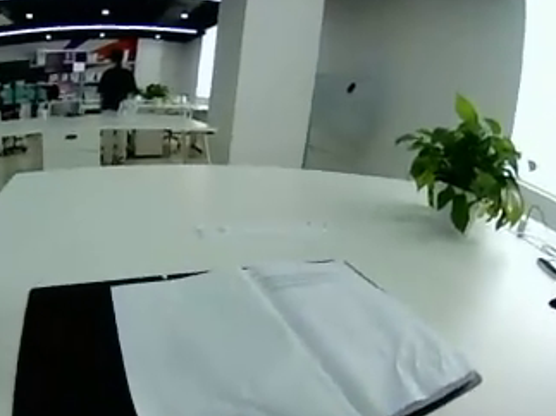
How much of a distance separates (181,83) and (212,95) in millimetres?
4046

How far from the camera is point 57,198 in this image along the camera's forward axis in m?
0.73

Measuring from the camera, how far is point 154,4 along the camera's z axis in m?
5.64

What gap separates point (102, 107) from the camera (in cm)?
396.9

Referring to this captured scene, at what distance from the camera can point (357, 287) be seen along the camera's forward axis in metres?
0.51

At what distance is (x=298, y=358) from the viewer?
342 millimetres

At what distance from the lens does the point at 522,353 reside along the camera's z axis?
1.402 feet

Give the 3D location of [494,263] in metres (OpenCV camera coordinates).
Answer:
(0.546, 0.110, 0.783)

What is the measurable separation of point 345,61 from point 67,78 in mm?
3607

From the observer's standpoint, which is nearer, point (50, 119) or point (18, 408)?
point (18, 408)

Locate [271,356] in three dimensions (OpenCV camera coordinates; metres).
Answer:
(-0.005, 0.148, 0.341)

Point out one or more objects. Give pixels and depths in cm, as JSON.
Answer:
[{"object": "folder", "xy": [71, 384], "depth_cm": 25.8}]

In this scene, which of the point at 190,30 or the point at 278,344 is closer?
the point at 278,344

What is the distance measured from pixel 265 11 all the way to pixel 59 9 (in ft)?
15.42

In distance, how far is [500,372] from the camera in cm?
37.9

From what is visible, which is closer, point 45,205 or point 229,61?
point 45,205

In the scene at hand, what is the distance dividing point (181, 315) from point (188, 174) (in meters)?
0.72

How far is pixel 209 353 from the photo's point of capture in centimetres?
33.3
